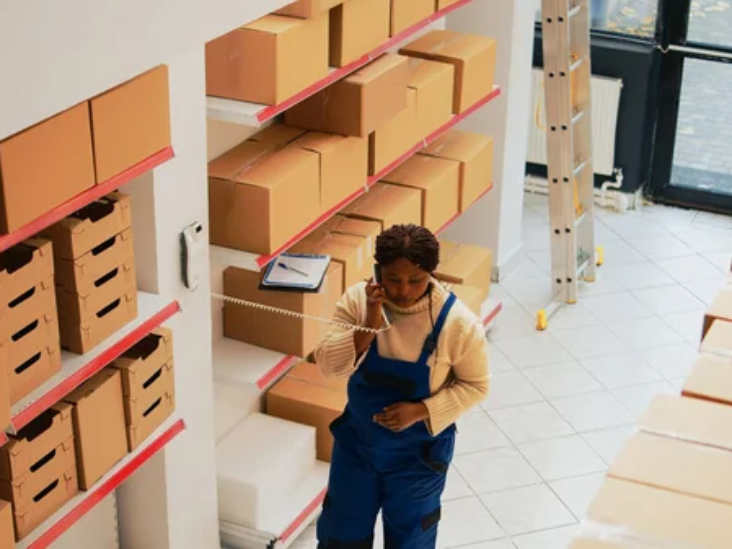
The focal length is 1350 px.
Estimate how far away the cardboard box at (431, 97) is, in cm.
621.9
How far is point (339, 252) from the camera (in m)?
5.723
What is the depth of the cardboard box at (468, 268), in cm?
706.6
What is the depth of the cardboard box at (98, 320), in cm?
426.2
